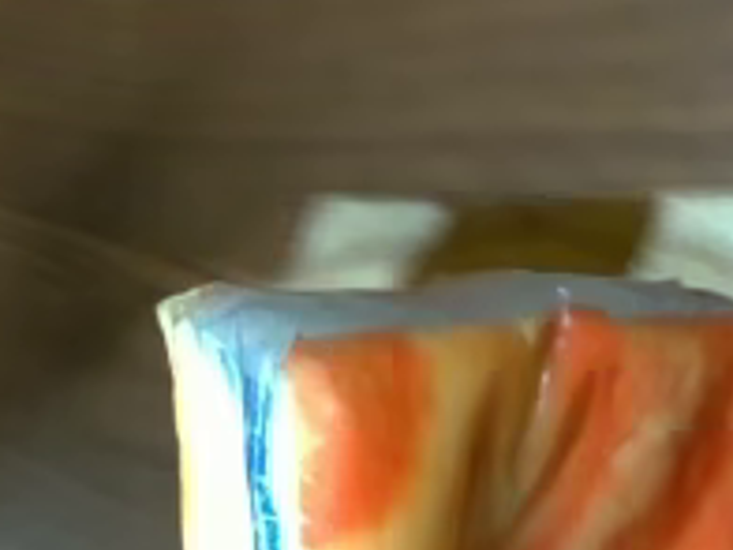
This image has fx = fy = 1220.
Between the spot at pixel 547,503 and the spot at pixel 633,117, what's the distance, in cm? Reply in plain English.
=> Straight-line distance, the spot at pixel 547,503 to the spot at pixel 633,117: 27 centimeters.
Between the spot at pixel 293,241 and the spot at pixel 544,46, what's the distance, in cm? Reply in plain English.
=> Straight-line distance, the spot at pixel 293,241 to the spot at pixel 544,46: 11 centimeters.
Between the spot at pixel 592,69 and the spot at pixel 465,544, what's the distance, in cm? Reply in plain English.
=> Straight-line distance, the spot at pixel 592,69 to the spot at pixel 465,544: 29 centimeters.
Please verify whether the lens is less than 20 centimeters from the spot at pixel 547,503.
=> yes
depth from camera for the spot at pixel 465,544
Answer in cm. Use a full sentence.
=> The distance from the camera to the spot at pixel 465,544 is 9 centimeters.
